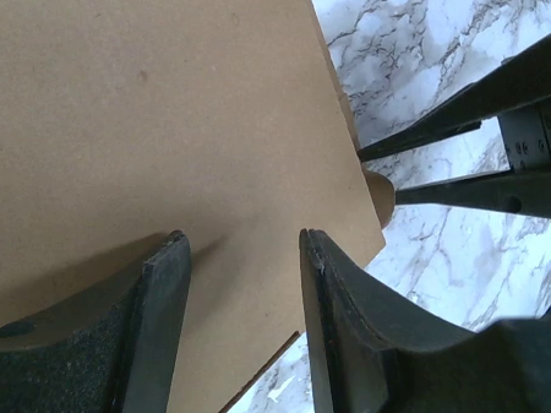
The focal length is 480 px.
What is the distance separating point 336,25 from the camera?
0.27 m

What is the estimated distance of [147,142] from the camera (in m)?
0.14

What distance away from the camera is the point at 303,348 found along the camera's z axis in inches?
11.15

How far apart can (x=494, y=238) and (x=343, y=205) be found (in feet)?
0.89

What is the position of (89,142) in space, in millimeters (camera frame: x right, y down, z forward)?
(-51, -17, 129)

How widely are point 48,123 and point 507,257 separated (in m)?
0.42

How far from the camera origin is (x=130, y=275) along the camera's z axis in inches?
4.07

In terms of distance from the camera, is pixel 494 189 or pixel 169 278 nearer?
pixel 169 278

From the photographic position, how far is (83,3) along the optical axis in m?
0.12

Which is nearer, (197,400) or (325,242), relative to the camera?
(325,242)

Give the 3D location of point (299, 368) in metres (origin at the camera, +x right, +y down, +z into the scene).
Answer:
(0.014, 0.093, 0.283)

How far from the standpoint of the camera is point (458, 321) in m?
0.40

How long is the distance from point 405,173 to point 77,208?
0.800ft

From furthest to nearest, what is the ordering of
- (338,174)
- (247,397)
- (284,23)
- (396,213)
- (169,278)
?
1. (396,213)
2. (247,397)
3. (338,174)
4. (284,23)
5. (169,278)

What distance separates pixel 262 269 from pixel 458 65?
259mm

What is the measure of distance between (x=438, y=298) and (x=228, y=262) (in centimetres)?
25.6

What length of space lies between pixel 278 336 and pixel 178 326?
63mm

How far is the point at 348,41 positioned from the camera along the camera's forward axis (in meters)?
0.28

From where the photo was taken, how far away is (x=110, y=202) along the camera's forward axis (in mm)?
134

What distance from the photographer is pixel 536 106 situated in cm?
20.6

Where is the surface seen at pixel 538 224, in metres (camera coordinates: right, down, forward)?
(0.259, 0.018, 0.476)

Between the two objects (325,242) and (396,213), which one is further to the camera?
(396,213)

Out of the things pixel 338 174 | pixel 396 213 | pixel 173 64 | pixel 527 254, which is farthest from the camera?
pixel 527 254
